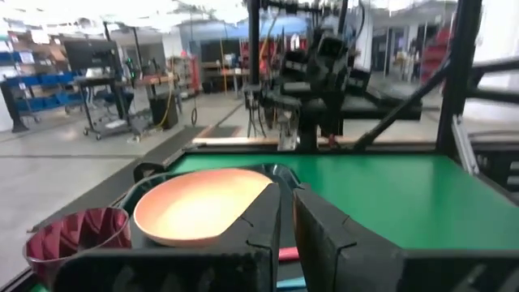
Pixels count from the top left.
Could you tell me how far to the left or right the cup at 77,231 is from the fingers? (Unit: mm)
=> Just about 225 millimeters left.
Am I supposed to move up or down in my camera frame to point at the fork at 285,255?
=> Down, in the camera frame.
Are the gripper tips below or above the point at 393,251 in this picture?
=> In the picture, the gripper tips are above the point at 393,251.
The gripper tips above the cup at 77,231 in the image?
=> Yes.
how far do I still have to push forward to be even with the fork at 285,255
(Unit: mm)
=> 199 millimeters forward.
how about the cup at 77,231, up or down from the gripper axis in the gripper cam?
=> Shift down.
